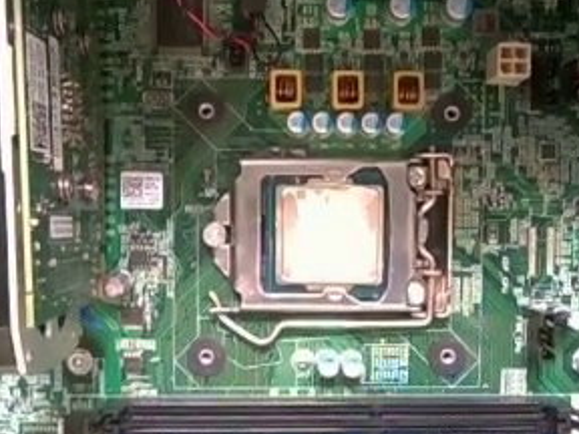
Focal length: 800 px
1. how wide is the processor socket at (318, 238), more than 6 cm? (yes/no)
No
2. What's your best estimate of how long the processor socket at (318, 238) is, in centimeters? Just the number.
7.6
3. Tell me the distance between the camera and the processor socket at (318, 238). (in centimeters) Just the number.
24.0
